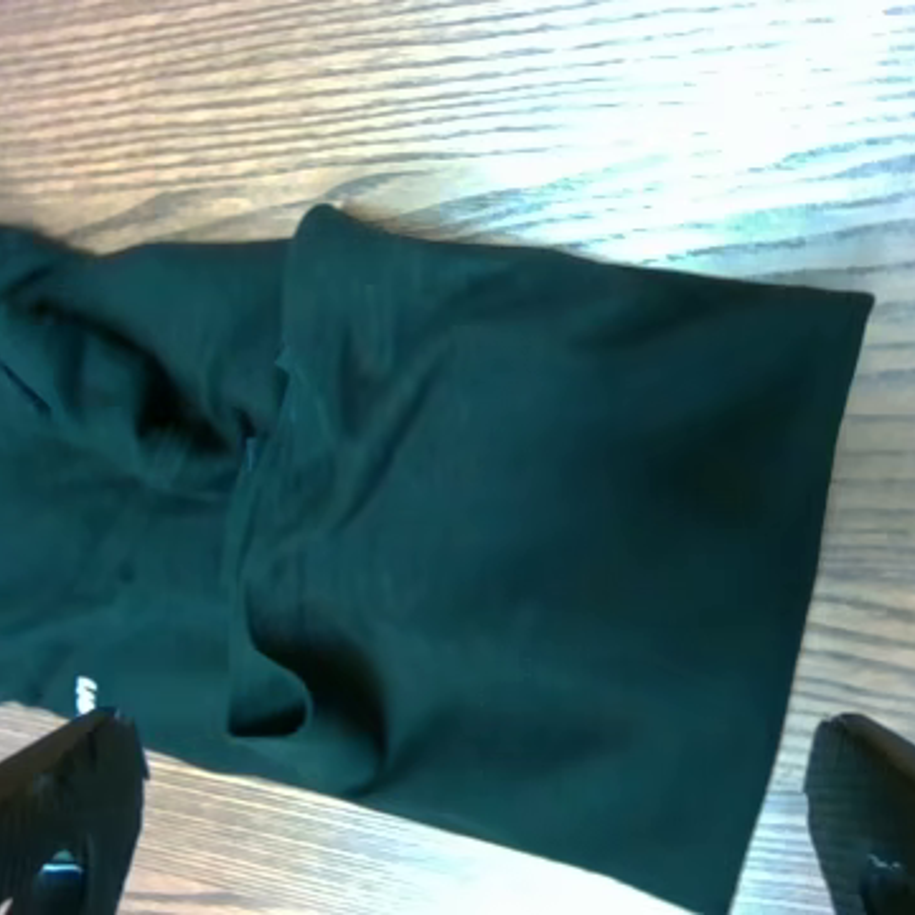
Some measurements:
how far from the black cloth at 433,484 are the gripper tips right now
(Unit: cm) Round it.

16

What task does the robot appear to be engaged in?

Folding or handling a garment

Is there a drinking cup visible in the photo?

No

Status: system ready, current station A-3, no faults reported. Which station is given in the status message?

A-3

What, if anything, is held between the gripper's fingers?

Nothing appears to be gripped

